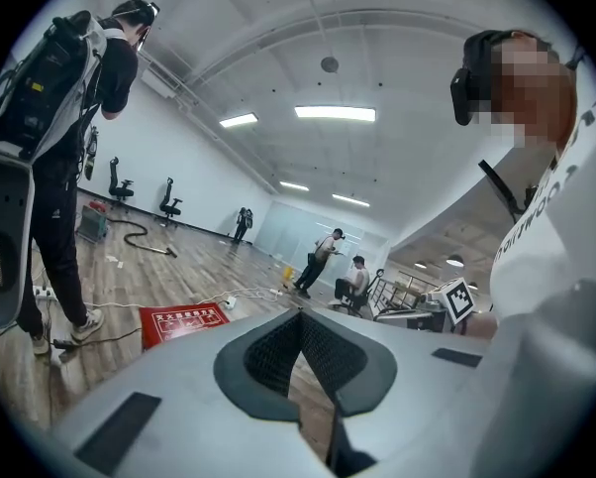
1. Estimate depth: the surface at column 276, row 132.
Roughly 3807 mm.
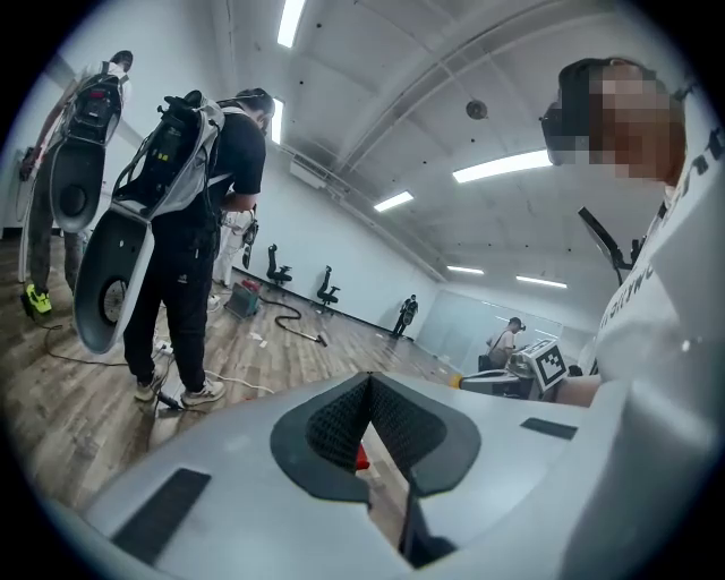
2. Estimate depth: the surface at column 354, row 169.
Roughly 3640 mm.
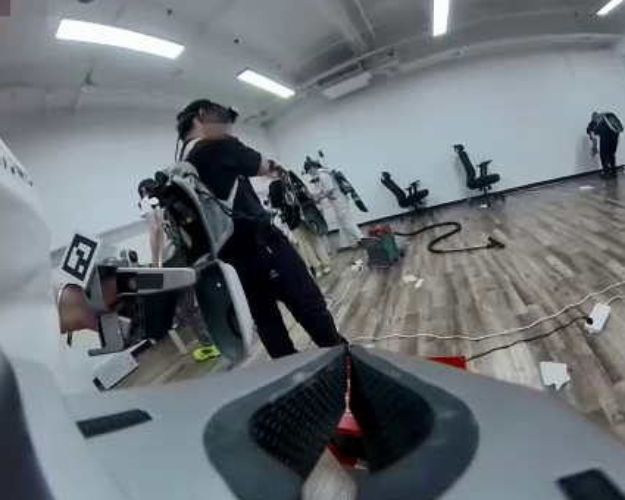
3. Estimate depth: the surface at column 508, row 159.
Roughly 2975 mm.
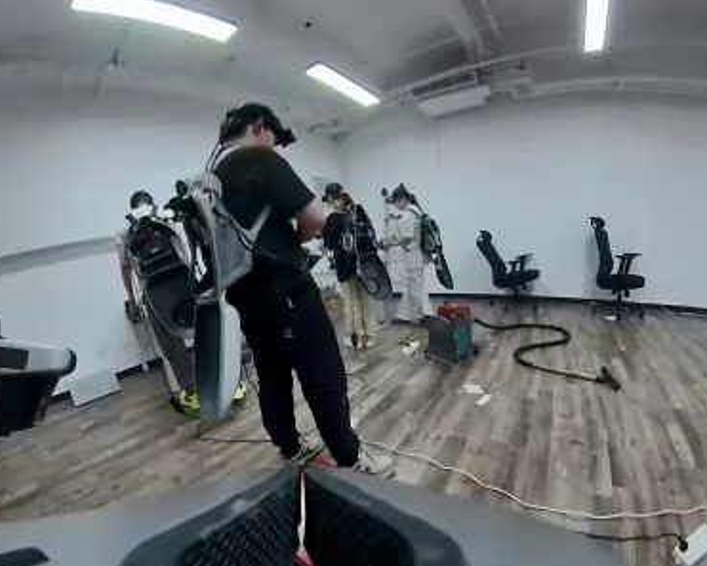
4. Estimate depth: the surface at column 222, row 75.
Roughly 2882 mm.
